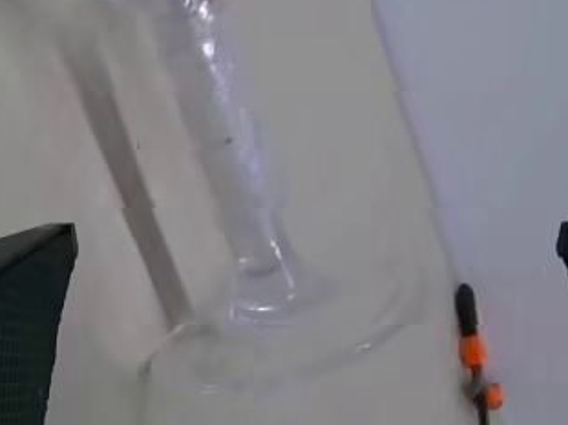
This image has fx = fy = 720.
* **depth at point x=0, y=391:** 7.3 cm
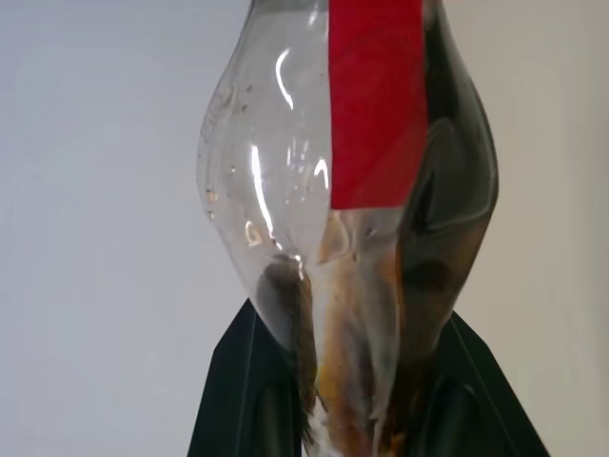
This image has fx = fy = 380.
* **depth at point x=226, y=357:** 6.7 cm
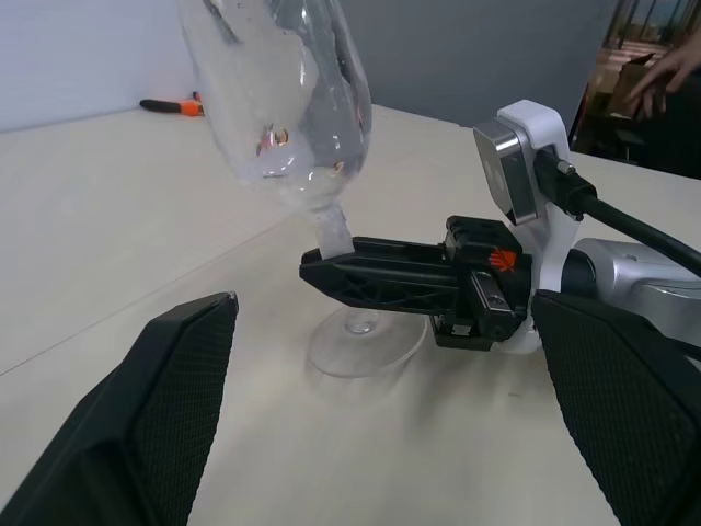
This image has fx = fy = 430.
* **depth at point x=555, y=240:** 17.9 cm
